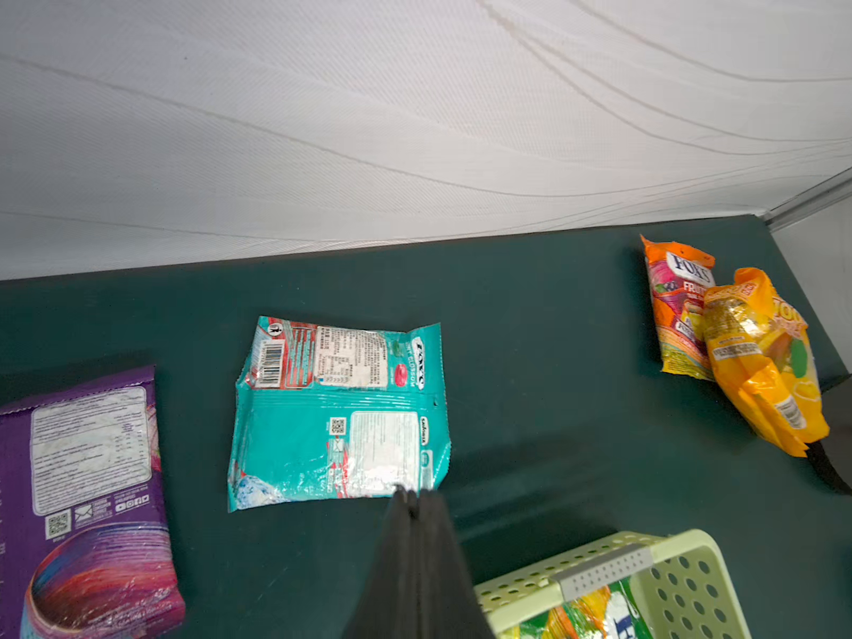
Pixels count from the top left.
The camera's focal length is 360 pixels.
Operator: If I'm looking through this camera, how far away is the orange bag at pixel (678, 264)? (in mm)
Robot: Estimated at 433mm.
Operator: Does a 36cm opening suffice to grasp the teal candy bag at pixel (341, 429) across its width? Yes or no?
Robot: Yes
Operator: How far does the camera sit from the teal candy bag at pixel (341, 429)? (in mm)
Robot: The depth is 267mm.
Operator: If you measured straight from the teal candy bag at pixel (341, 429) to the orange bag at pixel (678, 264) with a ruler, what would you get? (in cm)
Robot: roughly 42.9cm
